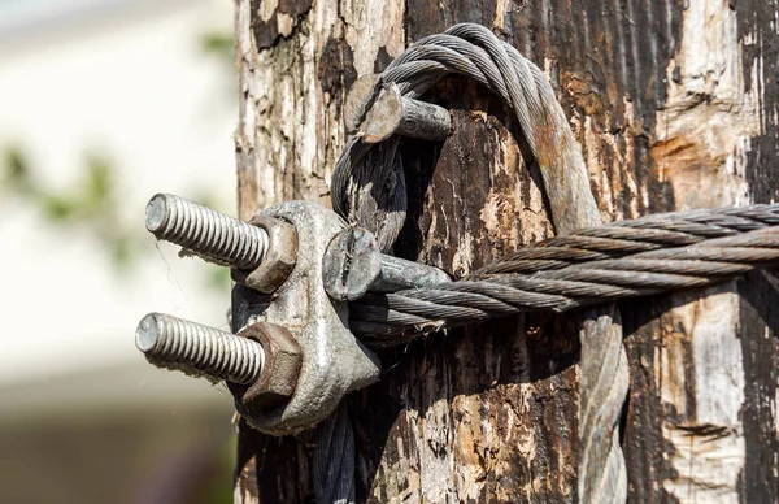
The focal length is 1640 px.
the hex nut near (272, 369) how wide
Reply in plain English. I'd estimate 1.7 cm.
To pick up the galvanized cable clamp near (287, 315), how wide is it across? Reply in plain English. It measures about 5.0 cm.
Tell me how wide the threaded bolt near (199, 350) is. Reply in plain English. I'd say 1.1 cm.
